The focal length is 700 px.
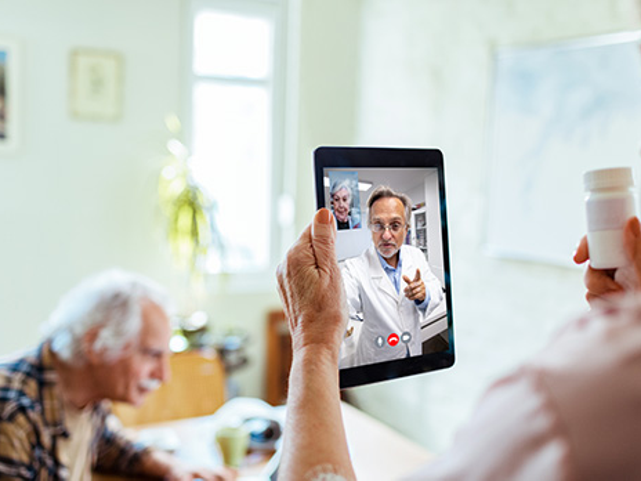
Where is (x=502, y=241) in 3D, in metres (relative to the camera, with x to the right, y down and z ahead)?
(0.77, 0.00, 2.95)

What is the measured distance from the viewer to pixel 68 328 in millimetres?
1845

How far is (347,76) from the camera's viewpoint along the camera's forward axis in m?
3.99

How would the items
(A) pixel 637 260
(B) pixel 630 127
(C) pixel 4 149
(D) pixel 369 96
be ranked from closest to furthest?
(A) pixel 637 260
(B) pixel 630 127
(C) pixel 4 149
(D) pixel 369 96

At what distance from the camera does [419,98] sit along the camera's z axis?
3497 millimetres

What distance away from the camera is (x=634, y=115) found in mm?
2339

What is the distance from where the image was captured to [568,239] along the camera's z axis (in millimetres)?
2615

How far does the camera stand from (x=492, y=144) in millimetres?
2988

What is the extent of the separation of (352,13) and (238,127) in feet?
3.03

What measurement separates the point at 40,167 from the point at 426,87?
191 cm

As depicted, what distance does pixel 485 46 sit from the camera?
10.1 feet

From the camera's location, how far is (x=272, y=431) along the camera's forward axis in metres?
2.04

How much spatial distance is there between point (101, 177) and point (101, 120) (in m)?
0.28

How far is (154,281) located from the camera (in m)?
3.68

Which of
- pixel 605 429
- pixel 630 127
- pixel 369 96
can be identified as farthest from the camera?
pixel 369 96

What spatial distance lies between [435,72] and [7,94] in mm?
2034

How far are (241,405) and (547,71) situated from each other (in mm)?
1715

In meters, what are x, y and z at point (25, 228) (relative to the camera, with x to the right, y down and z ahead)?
(-1.41, -0.06, 3.40)

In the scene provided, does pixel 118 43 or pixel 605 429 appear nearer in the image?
pixel 605 429

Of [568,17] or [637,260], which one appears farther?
[568,17]

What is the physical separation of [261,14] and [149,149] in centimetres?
98

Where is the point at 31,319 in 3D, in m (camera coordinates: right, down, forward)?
(-1.41, 0.39, 3.47)
